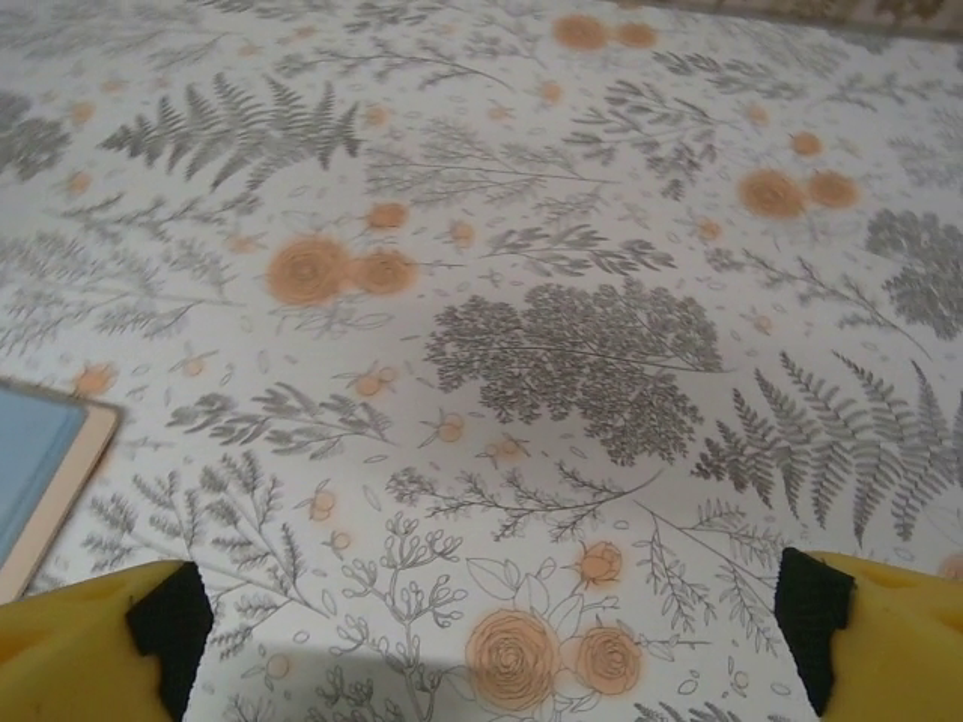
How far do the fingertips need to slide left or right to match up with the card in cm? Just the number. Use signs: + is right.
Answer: -19.9
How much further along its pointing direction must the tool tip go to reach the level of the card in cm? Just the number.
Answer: 16.1
